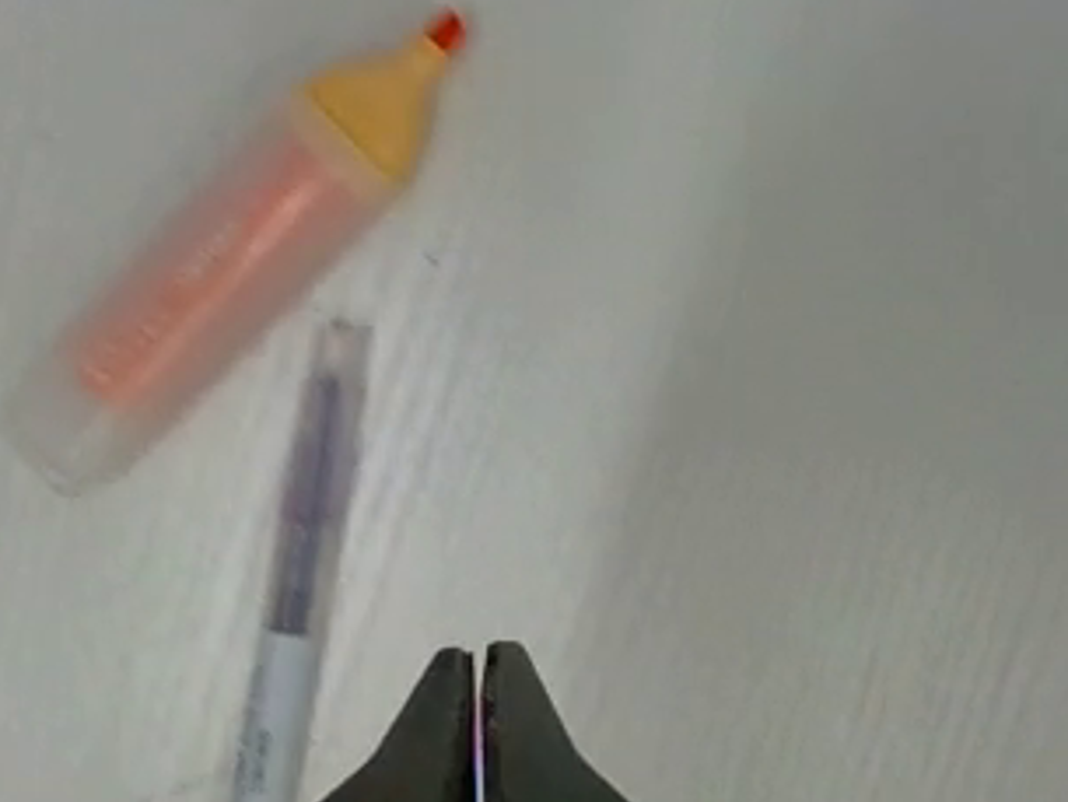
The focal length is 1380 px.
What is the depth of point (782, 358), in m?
0.23
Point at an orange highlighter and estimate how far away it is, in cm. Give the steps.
Position in the image: (243, 250)
Edge pixels: (30, 461), (463, 28)
Apparent size = √((463 - 30)² + (461 - 28)²) = 612 px
Actual size ≈ 10.6 cm
Distance = focal length × actual size / apparent size = 1380 × 10.6 / 612 = 23.9 cm
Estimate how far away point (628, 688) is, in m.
0.24
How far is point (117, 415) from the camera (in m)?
0.23
